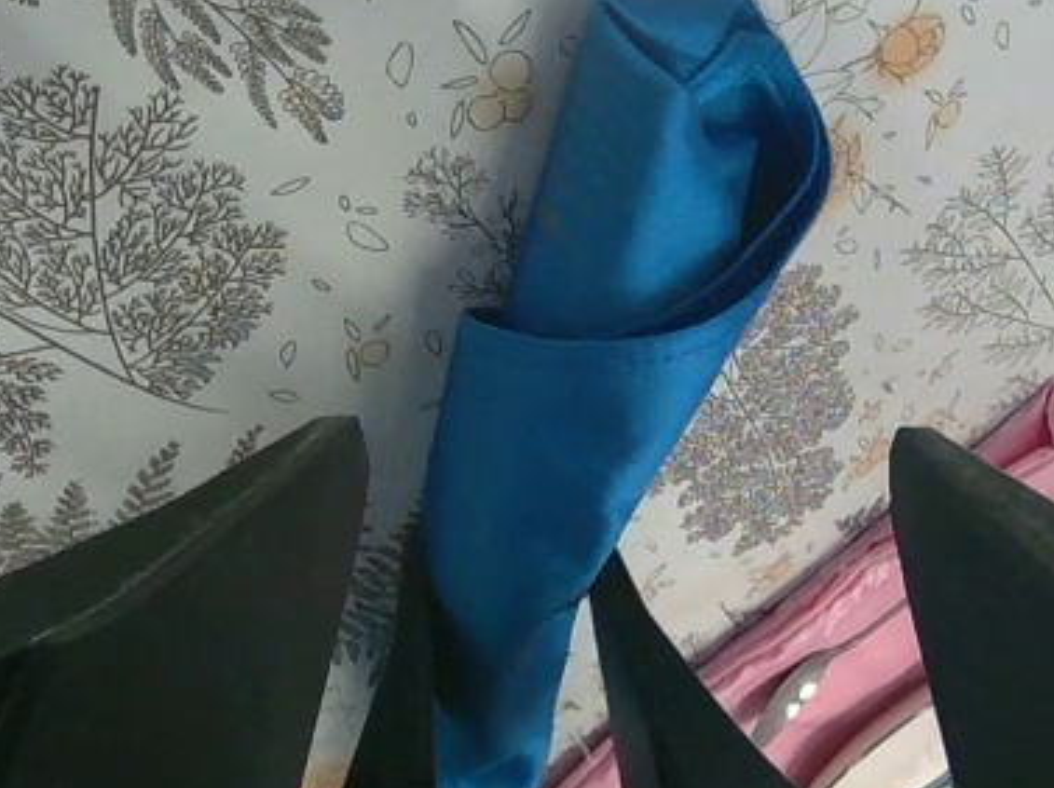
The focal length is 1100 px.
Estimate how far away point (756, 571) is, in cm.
39.6
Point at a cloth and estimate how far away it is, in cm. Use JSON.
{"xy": [683, 188], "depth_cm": 21.0}
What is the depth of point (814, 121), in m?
0.225
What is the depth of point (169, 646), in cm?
9.1
